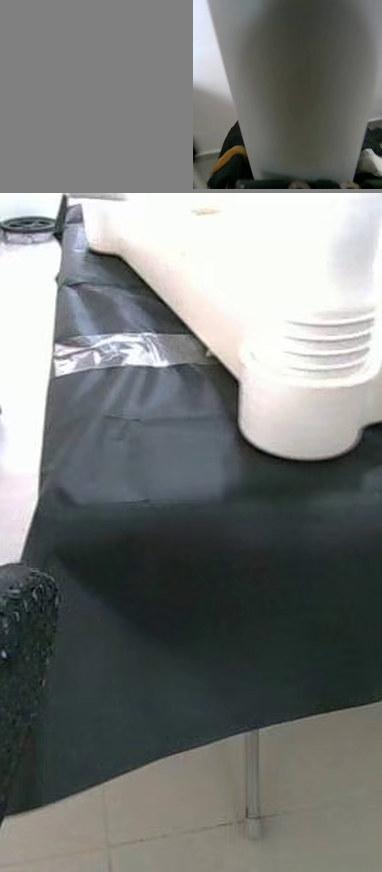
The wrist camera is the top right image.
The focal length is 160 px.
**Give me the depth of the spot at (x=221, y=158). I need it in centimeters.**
The camera is 7.2 centimeters from the spot at (x=221, y=158).

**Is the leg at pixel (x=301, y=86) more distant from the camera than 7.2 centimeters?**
No.

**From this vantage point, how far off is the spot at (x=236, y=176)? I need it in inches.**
I'd estimate 2.7 inches.

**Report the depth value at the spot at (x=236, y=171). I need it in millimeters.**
I'd say 69 millimeters.

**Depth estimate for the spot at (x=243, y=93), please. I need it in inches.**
2.5 inches, roughly.

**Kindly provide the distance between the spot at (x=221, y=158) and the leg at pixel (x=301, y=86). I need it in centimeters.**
My estimate is 5.1 centimeters.

